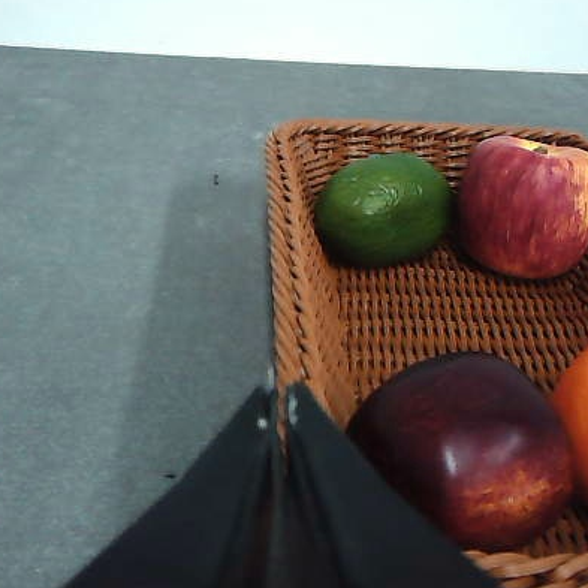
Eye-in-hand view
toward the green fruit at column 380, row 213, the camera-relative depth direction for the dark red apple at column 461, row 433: farther
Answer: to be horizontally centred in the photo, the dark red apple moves left.
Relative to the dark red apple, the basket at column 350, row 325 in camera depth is farther.
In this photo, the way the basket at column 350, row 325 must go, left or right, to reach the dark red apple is right.
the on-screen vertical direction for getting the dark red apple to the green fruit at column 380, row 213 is up
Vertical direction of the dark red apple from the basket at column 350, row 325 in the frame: down
